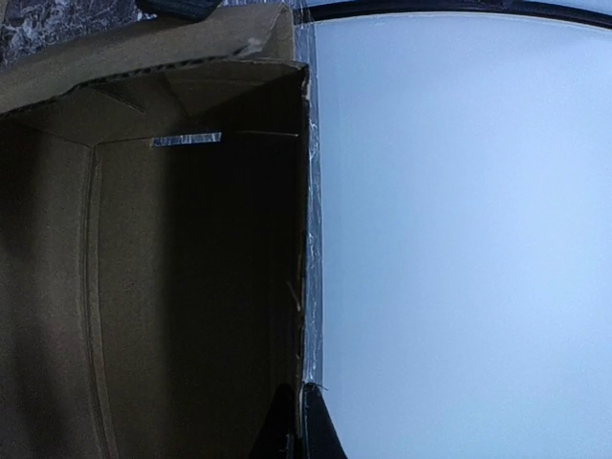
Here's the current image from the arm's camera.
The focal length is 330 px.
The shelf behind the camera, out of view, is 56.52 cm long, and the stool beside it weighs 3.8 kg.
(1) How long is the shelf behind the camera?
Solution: 56.52 cm
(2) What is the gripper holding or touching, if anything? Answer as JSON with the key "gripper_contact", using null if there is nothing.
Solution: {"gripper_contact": "edge of the cardboard box"}
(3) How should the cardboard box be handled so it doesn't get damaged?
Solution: Grip its wall gently and move it slowly so the cardboard doesn't bend or tear.
(4) What's the camera's distance to the box wall at <172, 239> in metres?
Solution: 0.141
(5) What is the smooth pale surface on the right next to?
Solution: An open cardboard box
(6) what depth is the point at <379, 144> at
In metres, please.
Solution: 0.640
